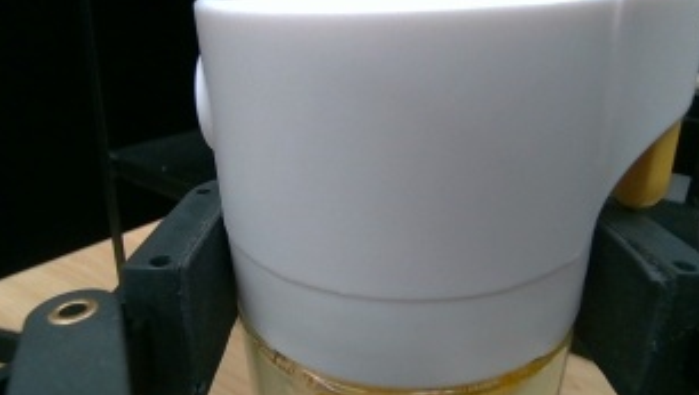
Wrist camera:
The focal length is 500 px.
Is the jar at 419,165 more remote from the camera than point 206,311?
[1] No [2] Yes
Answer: 1
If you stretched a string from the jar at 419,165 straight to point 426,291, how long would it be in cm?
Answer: 1.7 cm
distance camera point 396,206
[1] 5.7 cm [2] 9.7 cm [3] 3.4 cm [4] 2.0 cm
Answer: 1
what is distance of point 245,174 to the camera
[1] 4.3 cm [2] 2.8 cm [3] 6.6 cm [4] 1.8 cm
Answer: 3
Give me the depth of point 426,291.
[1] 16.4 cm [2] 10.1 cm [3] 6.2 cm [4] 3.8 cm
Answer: 3
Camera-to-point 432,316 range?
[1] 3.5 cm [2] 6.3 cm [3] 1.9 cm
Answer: 2
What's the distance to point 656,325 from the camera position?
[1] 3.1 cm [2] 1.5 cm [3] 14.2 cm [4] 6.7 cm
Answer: 4
